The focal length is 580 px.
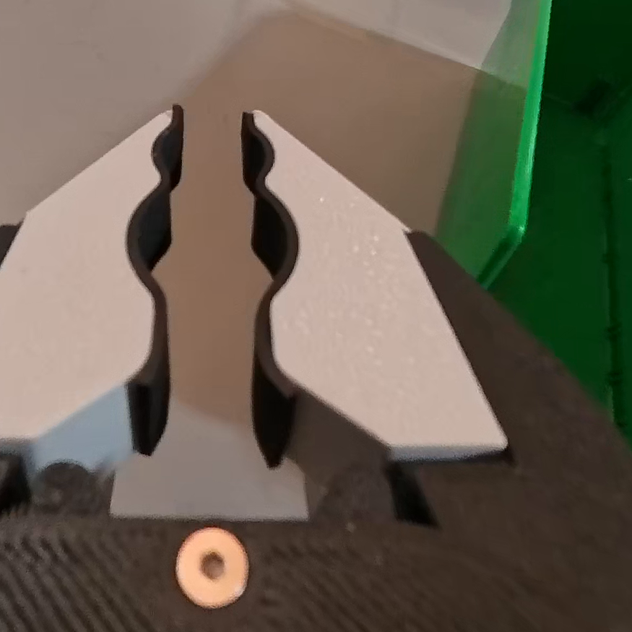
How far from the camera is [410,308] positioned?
0.086m

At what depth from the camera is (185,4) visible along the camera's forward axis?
1.062 feet

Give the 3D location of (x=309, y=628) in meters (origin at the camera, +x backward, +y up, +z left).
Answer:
(-0.055, -0.023, 0.002)

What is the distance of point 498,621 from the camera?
0.058 meters

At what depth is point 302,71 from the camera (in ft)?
1.063

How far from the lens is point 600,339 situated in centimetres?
28.1

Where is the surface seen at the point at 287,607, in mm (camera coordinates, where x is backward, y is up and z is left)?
(-55, -22, 3)

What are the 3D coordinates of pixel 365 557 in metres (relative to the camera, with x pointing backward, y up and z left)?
(-0.059, -0.019, -0.003)

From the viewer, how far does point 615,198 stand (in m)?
0.328

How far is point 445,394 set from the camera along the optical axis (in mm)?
77

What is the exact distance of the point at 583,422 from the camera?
7.8 cm

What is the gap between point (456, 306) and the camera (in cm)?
8.7
